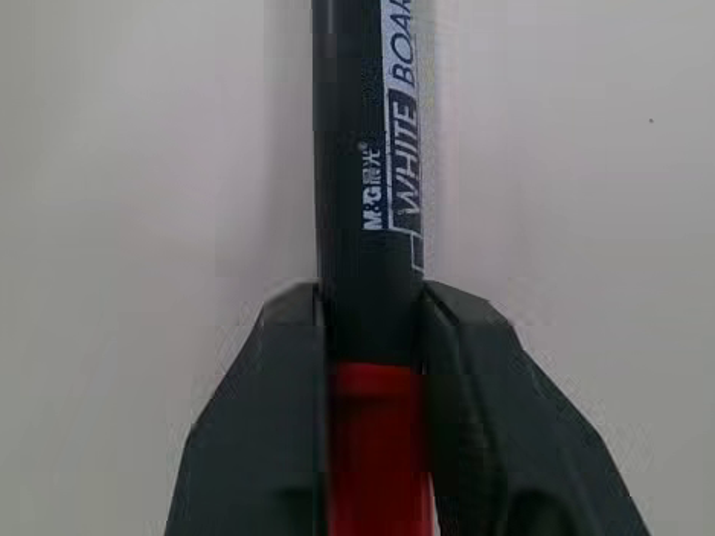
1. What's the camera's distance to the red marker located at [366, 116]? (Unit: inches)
About 3.6 inches.
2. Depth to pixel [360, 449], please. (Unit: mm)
I'd say 84 millimeters.
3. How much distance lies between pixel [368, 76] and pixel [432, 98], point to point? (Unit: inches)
It comes to 0.8 inches.
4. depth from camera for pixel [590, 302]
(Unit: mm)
Its depth is about 108 millimeters.
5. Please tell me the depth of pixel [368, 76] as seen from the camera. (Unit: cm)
It's roughly 9.1 centimeters from the lens.
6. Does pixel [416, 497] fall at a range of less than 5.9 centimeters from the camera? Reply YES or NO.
NO
